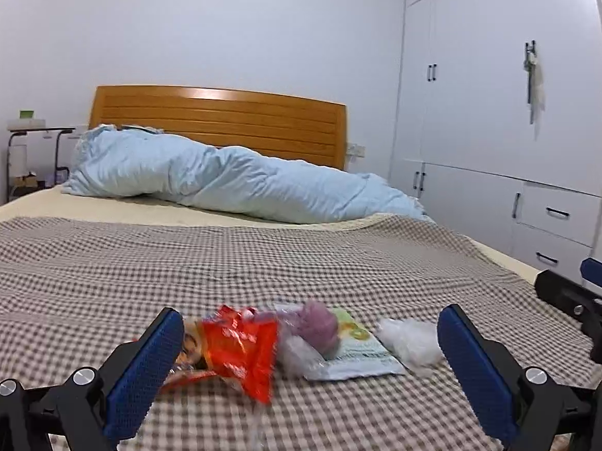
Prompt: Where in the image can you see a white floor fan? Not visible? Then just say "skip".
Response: skip

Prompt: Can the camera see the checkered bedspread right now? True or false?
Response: True.

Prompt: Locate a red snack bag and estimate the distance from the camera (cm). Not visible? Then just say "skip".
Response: (236, 349), 26.8 cm

